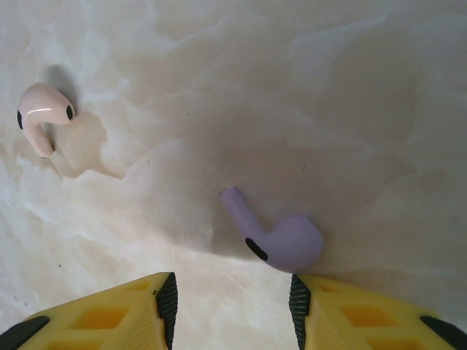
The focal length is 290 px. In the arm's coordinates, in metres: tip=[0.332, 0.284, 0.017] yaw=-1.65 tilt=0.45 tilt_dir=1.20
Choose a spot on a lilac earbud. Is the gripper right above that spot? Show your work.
Lilac earbud: pixel (289, 248)
Going straight down, the gripper lands at: (243, 274)
Offset right in the image: about 0.017 m
Offset up in the image: about 0.016 m
Image right, in the arm's axes = (cos(yaw), sin(yaw)) = (cos(-1.65), sin(-1.65)) = (-0.079, -0.997)
Image up, in the arm's axes = (-sin(yaw), cos(yaw)) = (0.997, -0.079)
Move = offset right * image right + offset up * image up = 0.017 * (-0.079, -0.997) + 0.016 * (0.997, -0.079) = (0.015, -0.018) m
Goal = tip + move = (0.332, 0.284) + (0.015, -0.018) = (0.347, 0.266) m
Length of the move = sqrt(0.015^2 + (-0.018)^2) = 0.023 m
Lined up (within 0.02 m)? 0.023 >= 0.02, so no
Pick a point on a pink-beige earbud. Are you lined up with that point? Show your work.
Pink-beige earbud: pixel (42, 105)
Going straight down, the gripper lands at: (243, 274)
Offset right in the image: about -0.070 m
Offset up in the image: about 0.056 m
Image right, in the arm's axes = (cos(yaw), sin(yaw)) = (cos(-1.65), sin(-1.65)) = (-0.079, -0.997)
Image up, in the arm's axes = (-sin(yaw), cos(yaw)) = (0.997, -0.079)
Move = offset right * image right + offset up * image up = -0.070 * (-0.079, -0.997) + 0.056 * (0.997, -0.079) = (0.061, 0.065) m
Goal = tip + move = (0.332, 0.284) + (0.061, 0.065) = (0.393, 0.349) m
Length of the move = sqrt(0.061^2 + 0.065^2) = 0.089 m
Lined up (within 0.02 m)? 0.089 >= 0.02, so no
